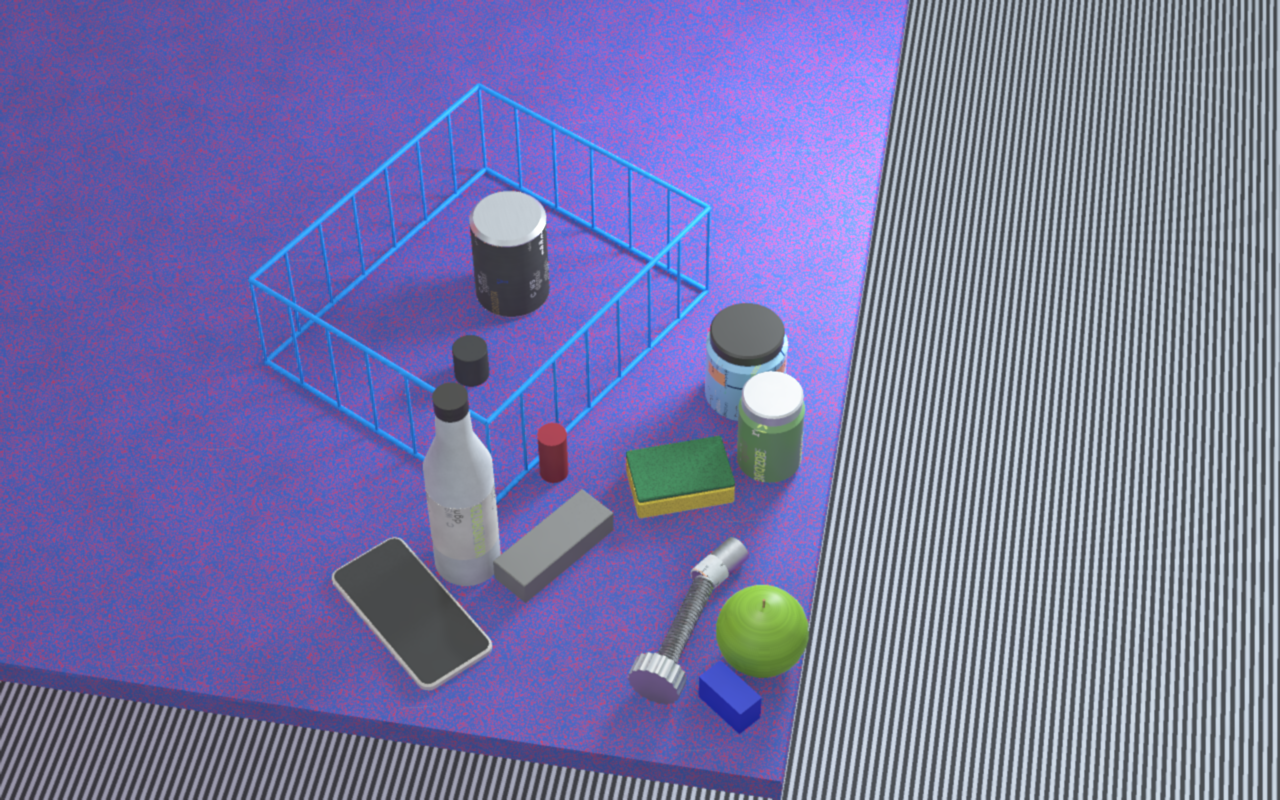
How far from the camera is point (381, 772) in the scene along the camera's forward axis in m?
2.847

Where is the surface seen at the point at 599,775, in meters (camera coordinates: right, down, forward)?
(-0.050, 0.460, 2.842)

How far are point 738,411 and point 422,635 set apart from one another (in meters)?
0.354

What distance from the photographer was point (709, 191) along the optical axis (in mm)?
2411

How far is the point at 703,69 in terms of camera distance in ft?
8.305

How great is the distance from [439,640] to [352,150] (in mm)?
640

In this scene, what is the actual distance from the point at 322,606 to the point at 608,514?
270 mm

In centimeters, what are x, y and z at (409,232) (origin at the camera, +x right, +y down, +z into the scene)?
(-23.5, -17.1, 236.9)

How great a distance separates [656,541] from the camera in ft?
6.966

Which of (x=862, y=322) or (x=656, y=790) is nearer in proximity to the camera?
(x=656, y=790)

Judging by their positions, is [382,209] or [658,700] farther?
[382,209]

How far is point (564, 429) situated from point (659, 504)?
0.111 metres

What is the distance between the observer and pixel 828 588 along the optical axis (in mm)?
3019

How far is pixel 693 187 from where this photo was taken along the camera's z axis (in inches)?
95.09

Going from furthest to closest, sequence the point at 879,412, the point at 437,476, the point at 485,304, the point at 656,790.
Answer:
the point at 879,412, the point at 656,790, the point at 485,304, the point at 437,476

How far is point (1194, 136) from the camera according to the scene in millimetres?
3554

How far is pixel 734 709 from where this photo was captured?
77.57 inches
